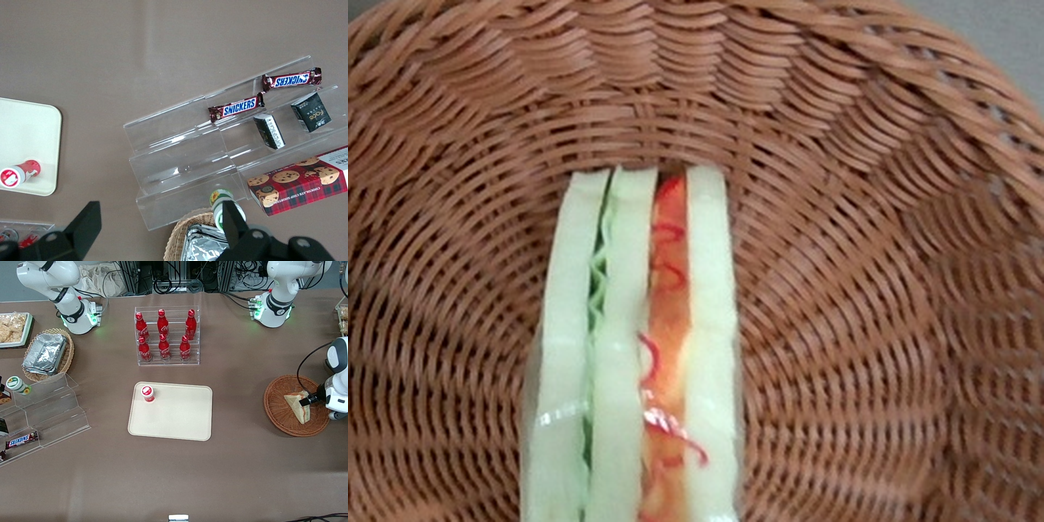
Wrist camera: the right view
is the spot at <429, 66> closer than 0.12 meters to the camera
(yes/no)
No

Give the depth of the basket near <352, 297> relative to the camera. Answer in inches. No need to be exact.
9 inches

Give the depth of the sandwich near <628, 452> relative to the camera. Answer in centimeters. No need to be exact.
17 centimeters

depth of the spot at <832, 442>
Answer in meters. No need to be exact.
0.25 meters

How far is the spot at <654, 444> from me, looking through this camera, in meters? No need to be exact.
0.17 meters

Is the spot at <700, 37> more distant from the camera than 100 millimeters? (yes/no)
Yes

